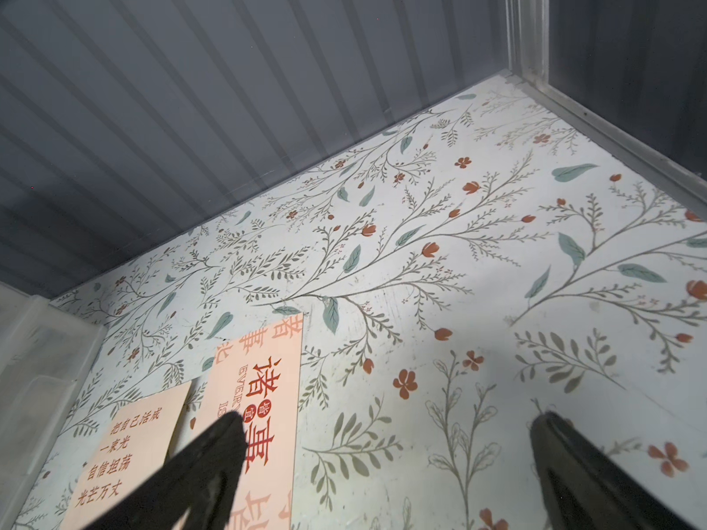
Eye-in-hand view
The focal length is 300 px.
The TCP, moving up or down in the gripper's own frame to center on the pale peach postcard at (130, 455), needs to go 15.0 cm down.
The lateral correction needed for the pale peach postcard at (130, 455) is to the left.
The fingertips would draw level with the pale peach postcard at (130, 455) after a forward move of 8.5 cm.
